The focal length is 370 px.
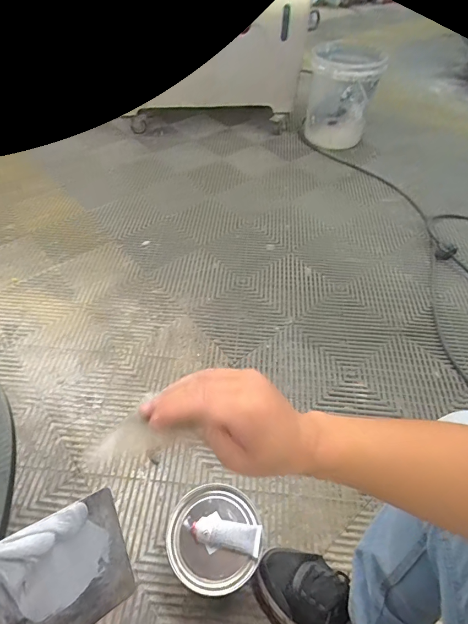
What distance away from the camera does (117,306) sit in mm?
1012

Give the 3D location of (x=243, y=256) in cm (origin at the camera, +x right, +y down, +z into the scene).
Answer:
(2.8, -17.3, 115.7)

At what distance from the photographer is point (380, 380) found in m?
0.901

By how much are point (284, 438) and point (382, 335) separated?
811 mm

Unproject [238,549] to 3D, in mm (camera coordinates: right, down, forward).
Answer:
(7, 381, 592)

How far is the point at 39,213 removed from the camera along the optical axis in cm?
125.1

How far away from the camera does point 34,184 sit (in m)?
1.368

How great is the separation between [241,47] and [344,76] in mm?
404

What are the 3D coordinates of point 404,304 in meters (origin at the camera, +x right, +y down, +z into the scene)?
(0.492, -0.021, 1.065)

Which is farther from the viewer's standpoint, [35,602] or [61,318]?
[61,318]

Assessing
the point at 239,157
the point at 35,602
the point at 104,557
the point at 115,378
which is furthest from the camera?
the point at 239,157

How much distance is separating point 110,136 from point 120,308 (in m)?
0.943

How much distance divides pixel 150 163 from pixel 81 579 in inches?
57.06

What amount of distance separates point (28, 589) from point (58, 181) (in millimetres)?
1440

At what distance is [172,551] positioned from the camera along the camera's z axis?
592mm

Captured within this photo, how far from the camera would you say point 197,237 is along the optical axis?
120.0 cm

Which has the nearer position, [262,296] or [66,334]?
[66,334]

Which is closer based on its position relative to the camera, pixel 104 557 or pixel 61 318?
pixel 104 557

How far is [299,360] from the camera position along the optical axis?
93.1 cm

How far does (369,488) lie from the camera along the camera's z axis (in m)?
0.292

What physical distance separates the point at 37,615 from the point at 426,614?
462mm

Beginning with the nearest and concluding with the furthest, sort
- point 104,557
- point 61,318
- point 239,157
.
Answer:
point 104,557, point 61,318, point 239,157

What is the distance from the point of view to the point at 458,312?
104.2 cm
